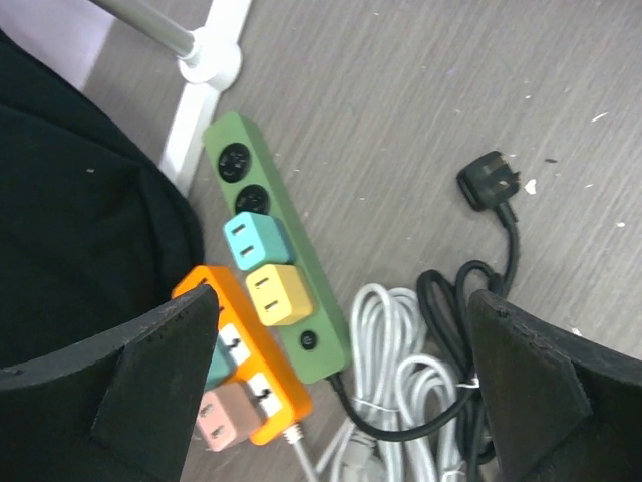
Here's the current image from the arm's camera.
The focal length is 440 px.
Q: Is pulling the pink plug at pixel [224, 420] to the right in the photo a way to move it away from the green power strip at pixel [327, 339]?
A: No
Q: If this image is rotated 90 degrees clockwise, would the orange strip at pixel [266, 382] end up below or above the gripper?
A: Above
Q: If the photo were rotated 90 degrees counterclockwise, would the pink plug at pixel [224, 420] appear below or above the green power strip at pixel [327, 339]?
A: Below
